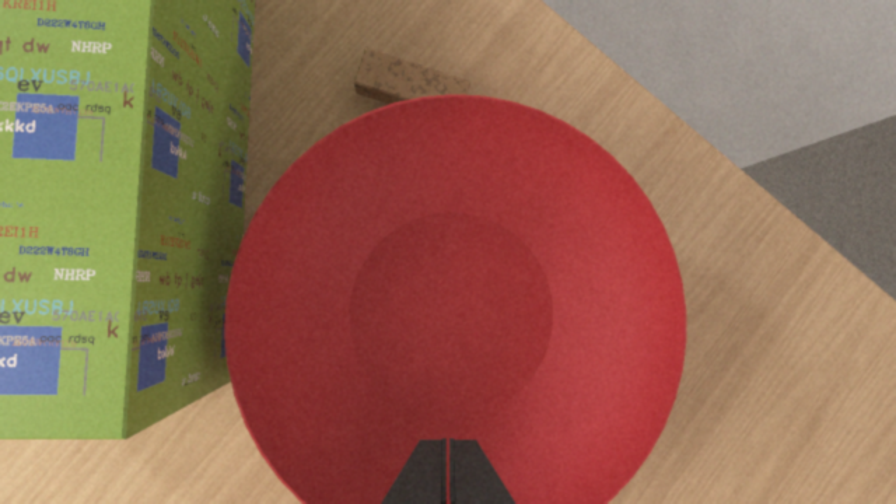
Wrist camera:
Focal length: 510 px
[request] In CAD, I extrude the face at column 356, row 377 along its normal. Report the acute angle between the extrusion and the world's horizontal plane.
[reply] 61 deg
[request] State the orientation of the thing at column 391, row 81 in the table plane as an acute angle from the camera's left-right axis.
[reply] 17 deg
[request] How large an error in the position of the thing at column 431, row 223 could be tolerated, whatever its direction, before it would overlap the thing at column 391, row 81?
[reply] 0.8 inches
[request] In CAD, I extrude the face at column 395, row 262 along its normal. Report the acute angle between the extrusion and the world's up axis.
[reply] 0 deg
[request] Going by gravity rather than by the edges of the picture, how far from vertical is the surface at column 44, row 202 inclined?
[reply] 90 deg
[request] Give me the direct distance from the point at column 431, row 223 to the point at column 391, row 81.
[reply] 2.7 inches
